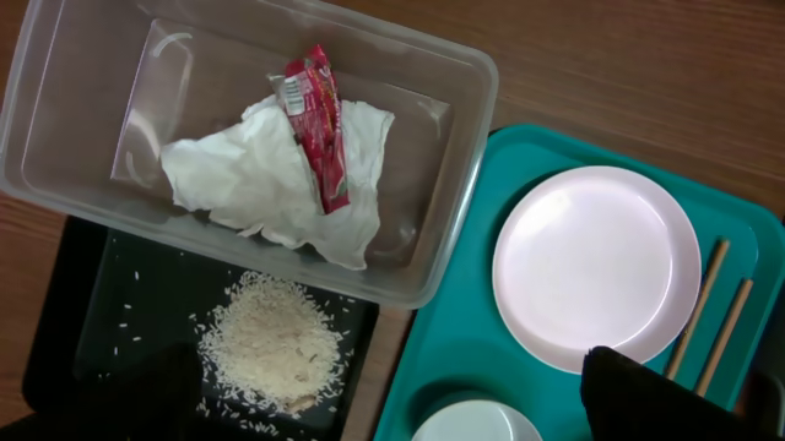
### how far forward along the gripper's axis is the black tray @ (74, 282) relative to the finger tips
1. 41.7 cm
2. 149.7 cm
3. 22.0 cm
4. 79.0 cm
3

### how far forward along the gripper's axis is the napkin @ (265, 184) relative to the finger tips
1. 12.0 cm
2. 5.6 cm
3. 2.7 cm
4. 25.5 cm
4

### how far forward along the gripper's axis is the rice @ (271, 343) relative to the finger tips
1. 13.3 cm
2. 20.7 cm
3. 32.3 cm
2

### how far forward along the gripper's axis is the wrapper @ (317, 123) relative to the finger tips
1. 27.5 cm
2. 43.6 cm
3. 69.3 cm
1

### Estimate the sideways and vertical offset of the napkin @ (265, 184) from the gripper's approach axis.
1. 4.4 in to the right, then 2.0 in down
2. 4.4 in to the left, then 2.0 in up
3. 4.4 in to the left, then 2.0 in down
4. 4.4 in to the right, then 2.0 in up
3

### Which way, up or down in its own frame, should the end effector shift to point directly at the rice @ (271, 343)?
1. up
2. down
2

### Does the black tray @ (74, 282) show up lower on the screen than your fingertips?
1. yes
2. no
2

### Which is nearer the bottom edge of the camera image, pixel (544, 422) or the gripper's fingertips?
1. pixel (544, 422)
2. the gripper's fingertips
1

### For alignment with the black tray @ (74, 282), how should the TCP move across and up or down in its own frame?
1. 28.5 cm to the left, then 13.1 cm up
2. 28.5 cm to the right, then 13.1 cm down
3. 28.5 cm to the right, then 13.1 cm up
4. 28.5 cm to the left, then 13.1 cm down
4

